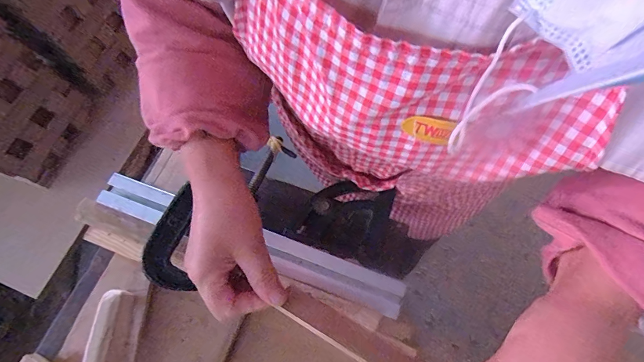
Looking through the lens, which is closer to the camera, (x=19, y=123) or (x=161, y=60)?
(x=161, y=60)

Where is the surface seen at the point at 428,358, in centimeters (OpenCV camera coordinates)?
(10.6, 17.8, 34.4)

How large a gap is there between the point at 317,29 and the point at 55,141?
0.544 metres

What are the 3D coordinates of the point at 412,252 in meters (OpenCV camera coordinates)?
(0.104, 0.082, 0.397)

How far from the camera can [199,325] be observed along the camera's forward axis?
1.250 feet

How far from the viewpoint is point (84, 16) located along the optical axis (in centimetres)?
52.6

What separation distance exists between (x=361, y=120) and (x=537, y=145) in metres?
0.106

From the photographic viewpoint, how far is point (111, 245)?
1.320 feet

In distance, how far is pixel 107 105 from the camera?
60.9 centimetres

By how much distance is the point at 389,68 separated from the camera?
0.579 feet

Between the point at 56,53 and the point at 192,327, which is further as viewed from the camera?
the point at 56,53

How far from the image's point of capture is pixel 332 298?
1.202 feet

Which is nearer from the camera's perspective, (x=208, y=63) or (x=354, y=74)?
(x=354, y=74)

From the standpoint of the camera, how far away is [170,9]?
10.89 inches

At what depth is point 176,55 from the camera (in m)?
0.273

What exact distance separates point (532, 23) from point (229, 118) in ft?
0.703

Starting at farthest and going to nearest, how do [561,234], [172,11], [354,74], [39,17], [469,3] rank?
1. [39,17]
2. [172,11]
3. [561,234]
4. [354,74]
5. [469,3]

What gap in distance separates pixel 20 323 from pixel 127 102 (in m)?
0.959

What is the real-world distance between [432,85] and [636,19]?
79 mm

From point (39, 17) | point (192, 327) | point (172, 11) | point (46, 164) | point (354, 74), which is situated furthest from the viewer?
point (46, 164)

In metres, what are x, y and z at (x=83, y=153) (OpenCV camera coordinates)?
(-0.410, -0.048, 0.590)

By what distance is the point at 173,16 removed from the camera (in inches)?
10.93

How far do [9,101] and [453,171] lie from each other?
1.858 ft
